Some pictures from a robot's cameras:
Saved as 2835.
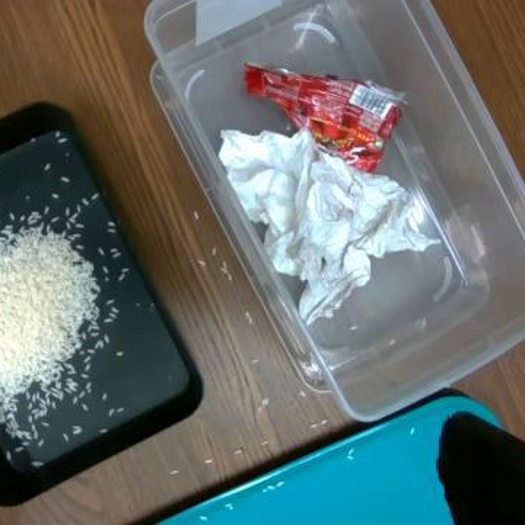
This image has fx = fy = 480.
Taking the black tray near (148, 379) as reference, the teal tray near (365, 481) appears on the right side in the photo.
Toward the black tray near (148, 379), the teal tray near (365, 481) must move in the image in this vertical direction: up.
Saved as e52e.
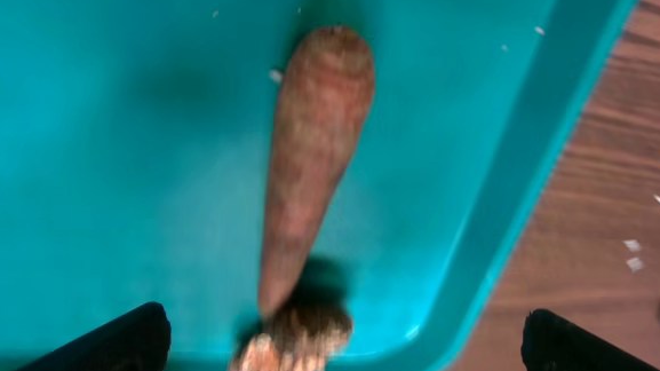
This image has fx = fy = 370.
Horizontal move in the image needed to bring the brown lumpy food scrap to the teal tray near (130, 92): left.
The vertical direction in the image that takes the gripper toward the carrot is up.
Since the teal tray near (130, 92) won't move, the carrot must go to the left in the image to meet it.
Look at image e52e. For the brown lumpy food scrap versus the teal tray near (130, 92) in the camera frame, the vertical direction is down.
